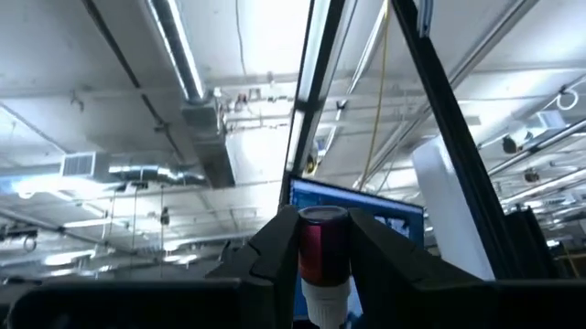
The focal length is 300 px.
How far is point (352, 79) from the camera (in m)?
2.941
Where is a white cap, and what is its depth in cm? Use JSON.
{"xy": [326, 298], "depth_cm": 10.1}
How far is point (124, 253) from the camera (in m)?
5.310
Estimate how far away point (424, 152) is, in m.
3.607
